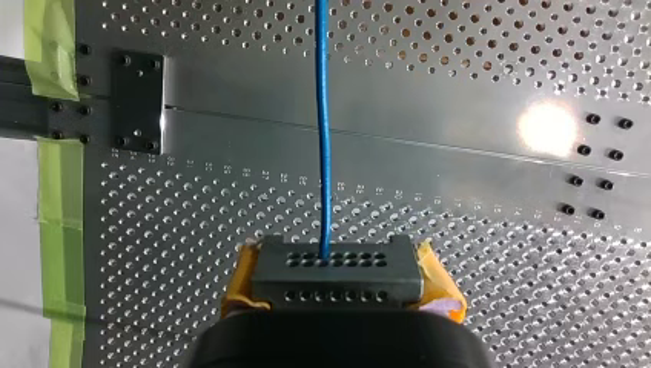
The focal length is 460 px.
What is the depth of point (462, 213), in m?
0.473
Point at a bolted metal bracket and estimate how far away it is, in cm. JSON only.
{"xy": [137, 66], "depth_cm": 45.7}
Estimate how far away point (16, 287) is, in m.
0.538
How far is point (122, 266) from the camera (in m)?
0.519
